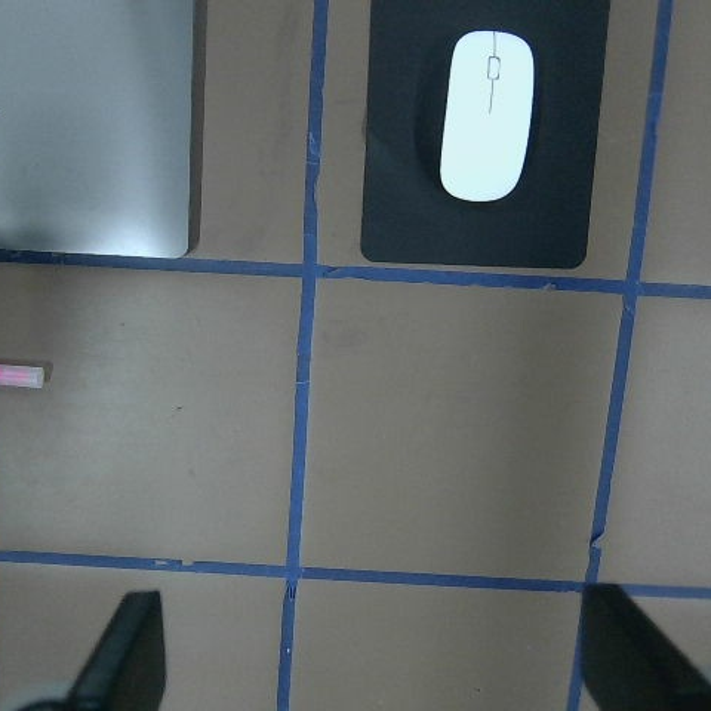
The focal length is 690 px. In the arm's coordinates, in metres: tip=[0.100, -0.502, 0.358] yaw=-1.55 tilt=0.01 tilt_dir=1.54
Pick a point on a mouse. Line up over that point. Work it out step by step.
Mouse: pixel (486, 126)
Where the gripper would land: (341, 378)
Error right in the image ≈ 0.103 m
Error up in the image ≈ 0.176 m
Image right, in the arm's axes = (cos(yaw), sin(yaw)) = (cos(-1.55), sin(-1.55)) = (0.021, -1.000)
Image up, in the arm's axes = (-sin(yaw), cos(yaw)) = (1.000, 0.021)
Move = error right × image right + error up × image up = 0.103 × (0.021, -1.000) + 0.176 × (1.000, 0.021) = (0.178, -0.099) m
Target = tip + move = (0.100, -0.502) + (0.178, -0.099) = (0.278, -0.601) m
Distance to move = √(0.178² + (-0.099)²) = 0.204 m
Already lined up (within 0.02 m)? 0.204 ≥ 0.02, so no
